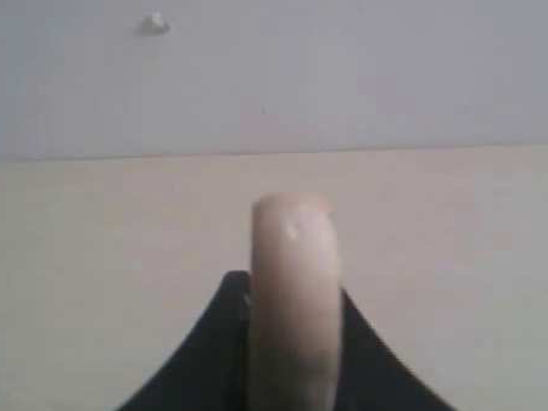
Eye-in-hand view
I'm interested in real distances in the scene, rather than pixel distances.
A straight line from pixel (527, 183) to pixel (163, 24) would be 0.33 metres long.
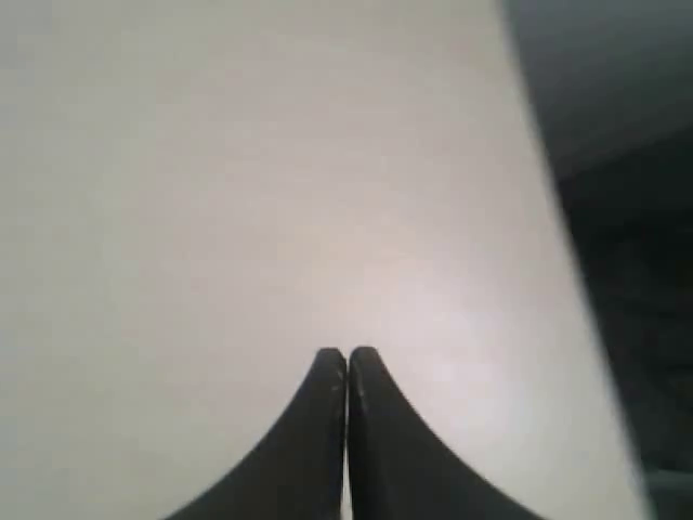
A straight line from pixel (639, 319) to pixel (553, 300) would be 1.00 metres long.
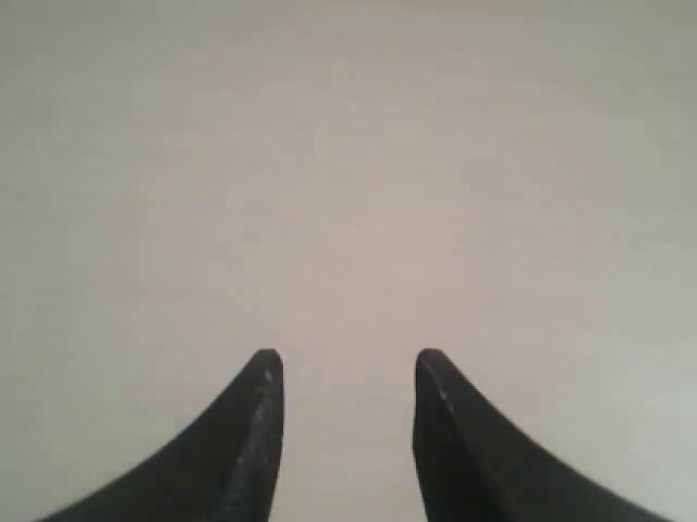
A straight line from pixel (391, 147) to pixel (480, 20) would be 0.16 metres long.
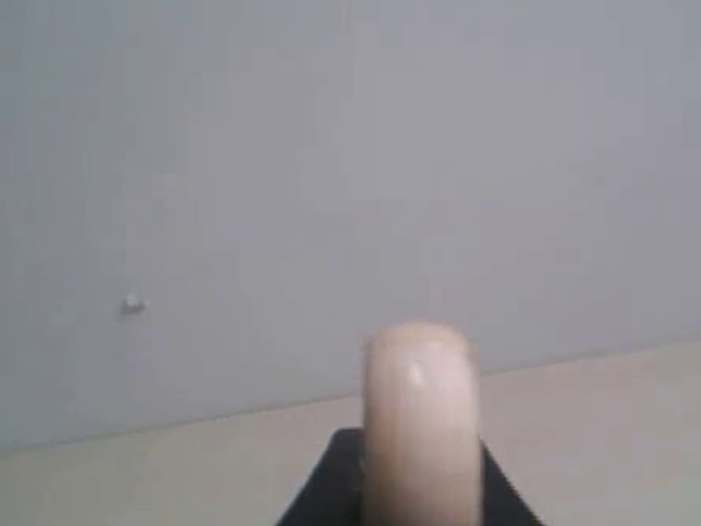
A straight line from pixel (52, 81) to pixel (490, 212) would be 0.35 metres long.
